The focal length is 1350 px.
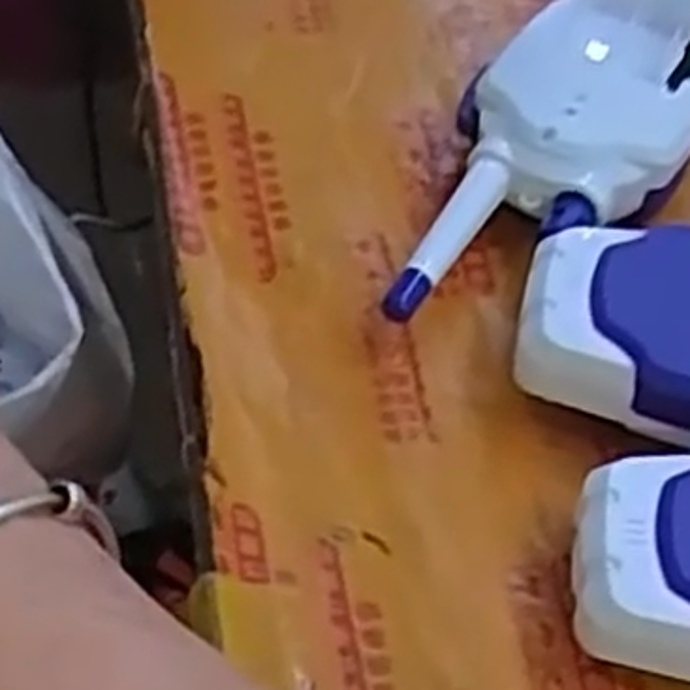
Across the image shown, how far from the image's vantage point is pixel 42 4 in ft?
4.373

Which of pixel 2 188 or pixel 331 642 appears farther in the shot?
pixel 2 188

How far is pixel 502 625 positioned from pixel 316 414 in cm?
8.1

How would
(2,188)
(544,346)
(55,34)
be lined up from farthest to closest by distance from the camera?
(55,34) → (2,188) → (544,346)

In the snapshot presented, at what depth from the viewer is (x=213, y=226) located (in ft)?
1.352

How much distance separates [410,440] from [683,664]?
0.098m

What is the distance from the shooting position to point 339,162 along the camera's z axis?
44.0 centimetres

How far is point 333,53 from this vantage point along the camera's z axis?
0.470 meters

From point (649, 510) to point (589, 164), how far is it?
0.119 metres

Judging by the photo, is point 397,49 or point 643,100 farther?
point 397,49

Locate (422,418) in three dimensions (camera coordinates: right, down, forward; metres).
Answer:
(0.021, 0.020, 0.371)

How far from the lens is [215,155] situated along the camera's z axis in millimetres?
431

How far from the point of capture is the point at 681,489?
0.320m

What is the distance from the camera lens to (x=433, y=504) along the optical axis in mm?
351

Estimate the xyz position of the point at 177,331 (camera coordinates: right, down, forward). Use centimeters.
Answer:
(-4.7, -0.3, 37.8)

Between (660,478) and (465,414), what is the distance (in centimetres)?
6.7

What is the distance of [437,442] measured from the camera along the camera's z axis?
0.367m

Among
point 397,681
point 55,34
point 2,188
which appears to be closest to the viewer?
point 397,681

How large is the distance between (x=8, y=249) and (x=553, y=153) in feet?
0.610

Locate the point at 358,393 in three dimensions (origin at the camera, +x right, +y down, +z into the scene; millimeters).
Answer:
(4, 14, 375)

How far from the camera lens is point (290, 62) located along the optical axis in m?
0.467

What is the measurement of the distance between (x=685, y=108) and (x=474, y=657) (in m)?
0.183

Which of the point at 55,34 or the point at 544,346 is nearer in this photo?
the point at 544,346
